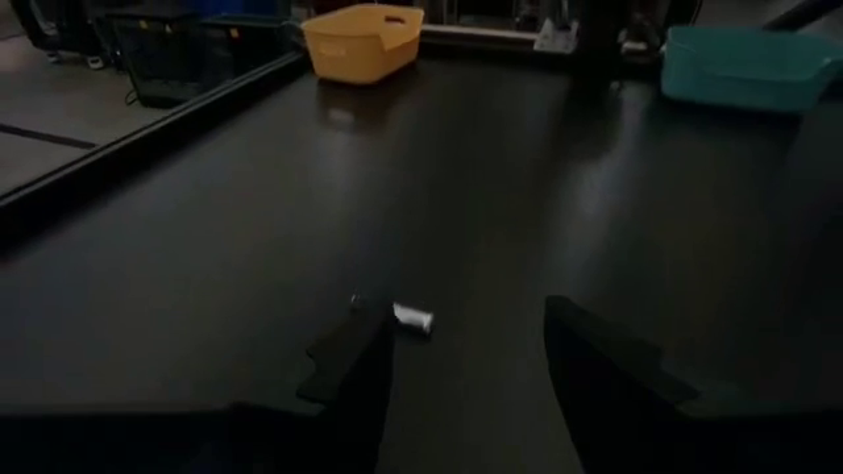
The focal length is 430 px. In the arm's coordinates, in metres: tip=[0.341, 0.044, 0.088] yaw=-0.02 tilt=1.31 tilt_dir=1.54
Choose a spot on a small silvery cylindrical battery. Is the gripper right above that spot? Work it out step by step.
Small silvery cylindrical battery: at (414, 317)
Spot straight below the gripper: below the picture
Offset right in the picture: about -0.013 m
Offset up in the picture: about 0.079 m
Picture right, in the arm's axes = (cos(yaw), sin(yaw)) = (cos(-0.02), sin(-0.02)) = (1.000, -0.020)
Picture up, in the arm's axes = (-sin(yaw), cos(yaw)) = (0.020, 1.000)
Move = offset right * picture right + offset up * picture up = -0.013 * (1.000, -0.020) + 0.079 * (0.020, 1.000) = (-0.011, 0.079) m
Goal = tip + move = (0.341, 0.044) + (-0.011, 0.079) = (0.330, 0.123) m
Distance to move = sqrt((-0.011)^2 + 0.079^2) = 0.080 m
Lined up (within 0.02 m)? 0.080 >= 0.02, so no
